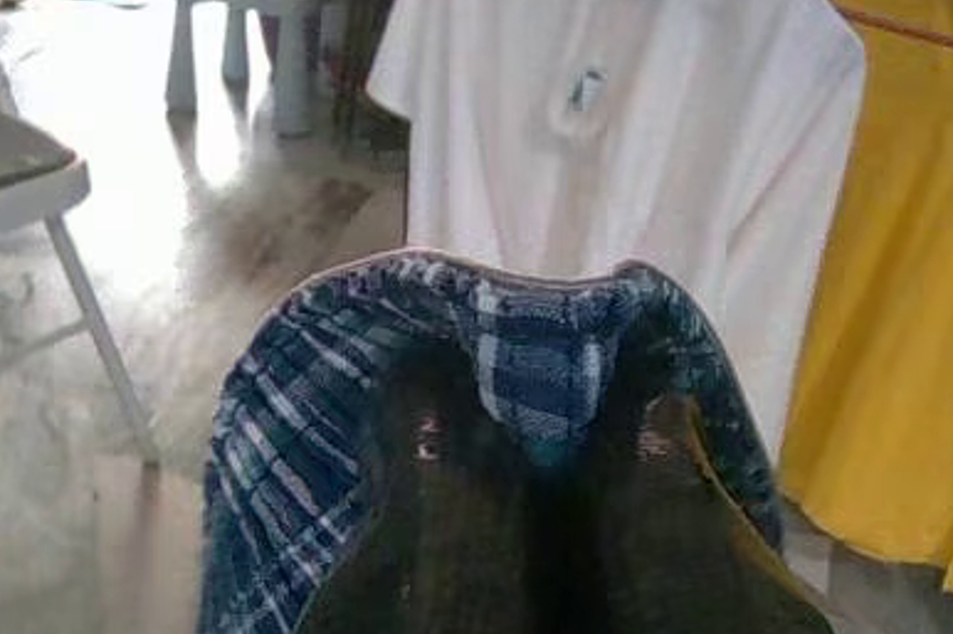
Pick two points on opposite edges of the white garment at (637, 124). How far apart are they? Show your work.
Physical size ≈ 41.5 cm
Opposite edges: (376, 63), (840, 172)
Apparent size = √((840 − 376)² + (172 − 63)²) = 477 px
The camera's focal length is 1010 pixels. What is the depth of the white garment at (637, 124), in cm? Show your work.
Distance from the camera = focal length × physical size / apparent size = 1010 × 41.5 / 477 = 87.9 cm
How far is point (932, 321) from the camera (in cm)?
97.6
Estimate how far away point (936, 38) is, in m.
0.889
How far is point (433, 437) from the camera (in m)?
0.080
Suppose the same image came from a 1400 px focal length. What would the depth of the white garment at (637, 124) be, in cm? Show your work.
Distance from the camera = focal length × physical size / apparent size = 1400 × 41.5 / 477 = 121.8 cm
